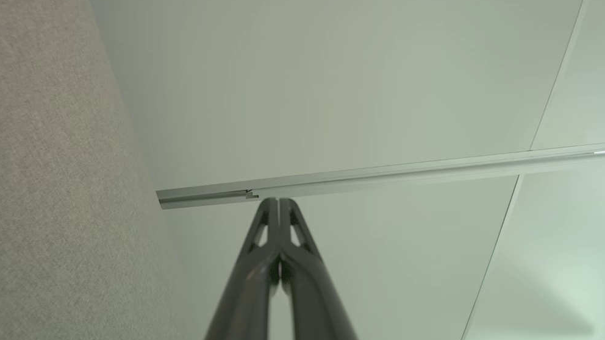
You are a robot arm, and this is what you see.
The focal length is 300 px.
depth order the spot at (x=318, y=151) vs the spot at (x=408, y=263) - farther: The spot at (x=408, y=263)
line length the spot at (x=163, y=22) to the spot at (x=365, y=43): 19.1 inches
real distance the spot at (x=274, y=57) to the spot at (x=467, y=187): 30.5 inches
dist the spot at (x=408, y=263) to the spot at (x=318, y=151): 25.1 inches
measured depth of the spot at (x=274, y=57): 29.7 inches
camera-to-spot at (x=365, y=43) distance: 30.5 inches
